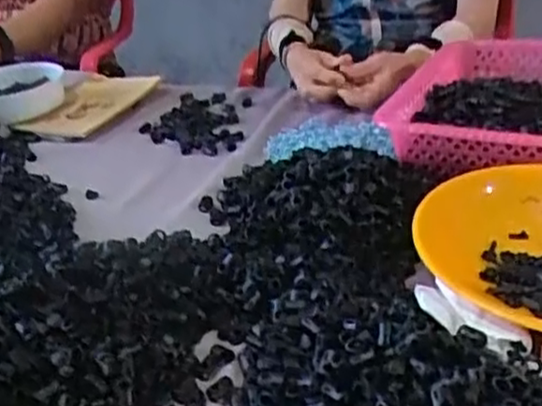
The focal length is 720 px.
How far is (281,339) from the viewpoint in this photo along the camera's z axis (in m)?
0.55

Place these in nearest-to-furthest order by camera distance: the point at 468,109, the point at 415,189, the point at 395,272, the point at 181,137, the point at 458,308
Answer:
the point at 458,308
the point at 395,272
the point at 415,189
the point at 468,109
the point at 181,137

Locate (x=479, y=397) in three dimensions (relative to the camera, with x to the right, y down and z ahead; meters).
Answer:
(0.131, 0.122, 0.457)

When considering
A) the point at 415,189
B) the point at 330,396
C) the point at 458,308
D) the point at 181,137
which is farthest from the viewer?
the point at 181,137

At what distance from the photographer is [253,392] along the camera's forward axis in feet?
1.69

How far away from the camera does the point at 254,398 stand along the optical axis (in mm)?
508

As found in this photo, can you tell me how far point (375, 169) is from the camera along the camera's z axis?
2.365 ft

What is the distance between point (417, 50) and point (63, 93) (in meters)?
0.53

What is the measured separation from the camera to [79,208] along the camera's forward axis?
82.2 cm

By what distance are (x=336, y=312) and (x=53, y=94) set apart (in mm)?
693

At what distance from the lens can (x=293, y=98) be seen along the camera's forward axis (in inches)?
39.75

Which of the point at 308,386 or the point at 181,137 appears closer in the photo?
the point at 308,386

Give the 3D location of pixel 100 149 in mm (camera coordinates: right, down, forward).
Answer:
(-225, -71, 954)

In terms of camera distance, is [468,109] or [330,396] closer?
[330,396]

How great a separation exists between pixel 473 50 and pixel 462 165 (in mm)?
286

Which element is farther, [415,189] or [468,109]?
[468,109]

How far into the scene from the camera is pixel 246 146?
907 millimetres

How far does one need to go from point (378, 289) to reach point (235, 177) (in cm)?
26.1

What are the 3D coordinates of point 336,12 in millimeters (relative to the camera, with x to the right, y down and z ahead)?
(109, -318, 1210)

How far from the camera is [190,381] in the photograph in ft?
1.75

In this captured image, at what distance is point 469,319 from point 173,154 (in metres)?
0.50

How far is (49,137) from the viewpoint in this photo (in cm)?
99.6

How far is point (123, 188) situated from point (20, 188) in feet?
0.39
